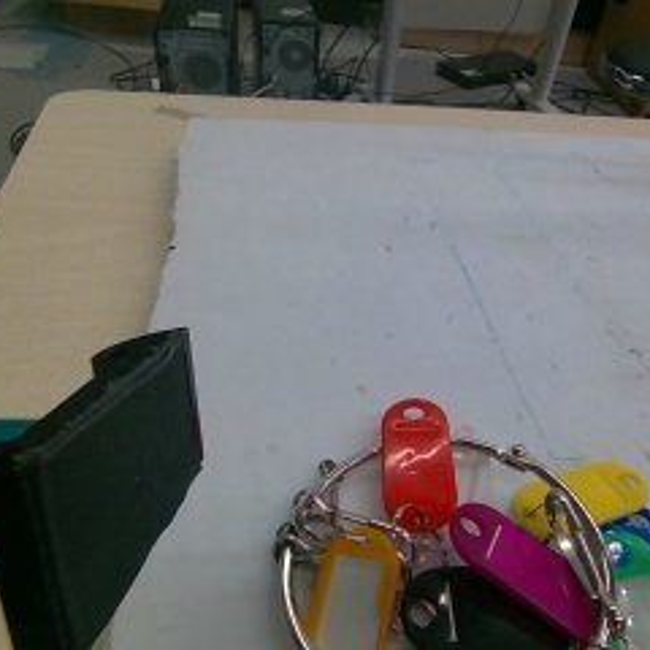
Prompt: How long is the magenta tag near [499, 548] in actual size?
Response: 0.044 m.

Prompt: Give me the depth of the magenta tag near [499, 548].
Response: 0.156 m.

